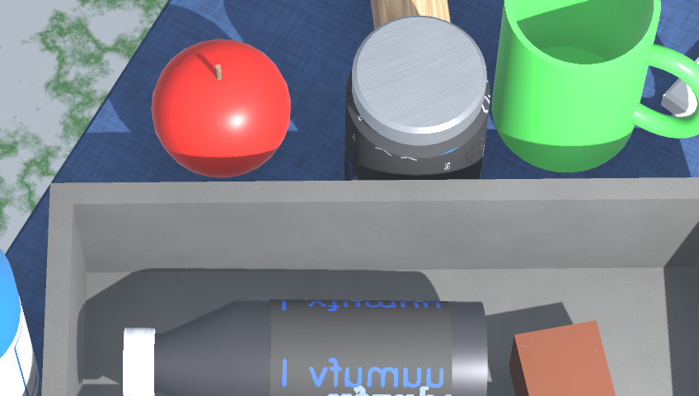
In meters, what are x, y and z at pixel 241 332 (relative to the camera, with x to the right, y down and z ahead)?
(-0.045, 0.057, 1.092)

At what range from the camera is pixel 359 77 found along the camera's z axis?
1.117 metres

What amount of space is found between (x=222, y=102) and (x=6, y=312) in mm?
180

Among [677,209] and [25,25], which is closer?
[677,209]

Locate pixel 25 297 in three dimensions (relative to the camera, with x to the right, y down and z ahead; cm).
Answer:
(-14.8, 4.5, 118.4)

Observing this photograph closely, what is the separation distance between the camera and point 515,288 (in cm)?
118.5

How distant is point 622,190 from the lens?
44.37 inches

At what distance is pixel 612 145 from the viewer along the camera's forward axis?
120.4cm

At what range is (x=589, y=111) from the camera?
3.808 ft

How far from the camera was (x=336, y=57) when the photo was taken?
124.1 centimetres

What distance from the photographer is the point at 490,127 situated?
122.5cm

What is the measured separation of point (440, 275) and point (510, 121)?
0.079m

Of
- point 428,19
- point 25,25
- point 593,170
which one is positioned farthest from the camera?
point 25,25

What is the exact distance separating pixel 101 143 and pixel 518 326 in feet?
0.706

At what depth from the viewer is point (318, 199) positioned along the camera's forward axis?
1124mm

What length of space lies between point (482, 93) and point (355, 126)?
0.191ft

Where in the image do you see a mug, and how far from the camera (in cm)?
(581, 98), 114.9 cm

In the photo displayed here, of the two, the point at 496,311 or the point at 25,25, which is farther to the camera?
the point at 25,25
